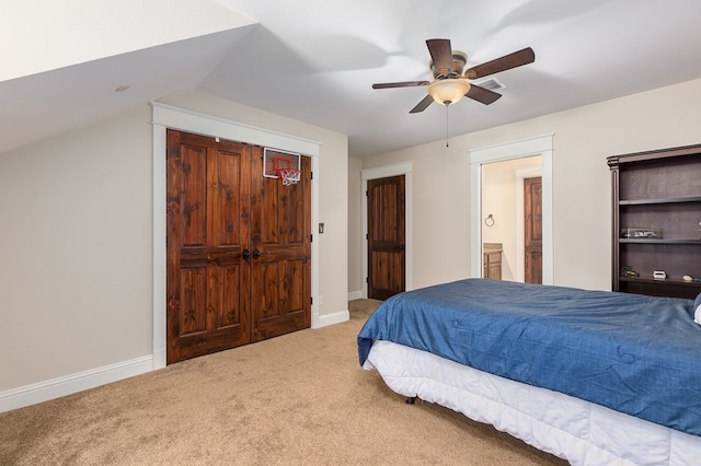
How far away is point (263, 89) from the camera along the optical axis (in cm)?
294

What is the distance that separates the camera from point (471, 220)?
4.21 m

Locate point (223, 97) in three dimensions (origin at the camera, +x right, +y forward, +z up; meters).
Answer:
(-1.23, 3.17, 1.32)

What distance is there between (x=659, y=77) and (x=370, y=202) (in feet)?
12.2

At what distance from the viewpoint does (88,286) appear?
98.4 inches

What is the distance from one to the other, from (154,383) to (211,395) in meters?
0.56

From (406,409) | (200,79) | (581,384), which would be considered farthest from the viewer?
(200,79)

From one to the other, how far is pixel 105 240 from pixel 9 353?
36.4 inches

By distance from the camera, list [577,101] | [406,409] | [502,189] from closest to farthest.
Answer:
[406,409] → [577,101] → [502,189]

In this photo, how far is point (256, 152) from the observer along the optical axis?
11.5 feet

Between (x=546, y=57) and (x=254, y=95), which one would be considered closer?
(x=546, y=57)

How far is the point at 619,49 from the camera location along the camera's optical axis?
229 centimetres

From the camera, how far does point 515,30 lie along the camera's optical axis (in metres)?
2.06

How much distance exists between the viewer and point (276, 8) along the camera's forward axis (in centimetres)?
184

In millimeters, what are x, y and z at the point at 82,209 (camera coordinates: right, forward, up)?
(-2033, 2473, 179)

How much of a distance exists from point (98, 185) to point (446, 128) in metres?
3.64

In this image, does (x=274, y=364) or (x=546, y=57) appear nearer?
(x=546, y=57)

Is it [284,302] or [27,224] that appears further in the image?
[284,302]

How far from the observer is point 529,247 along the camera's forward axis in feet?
17.5

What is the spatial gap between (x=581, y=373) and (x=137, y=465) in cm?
220

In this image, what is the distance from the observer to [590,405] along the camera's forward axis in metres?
1.48

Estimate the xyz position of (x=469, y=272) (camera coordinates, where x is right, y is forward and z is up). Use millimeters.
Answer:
(1549, 4246, -521)

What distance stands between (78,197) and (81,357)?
3.97ft
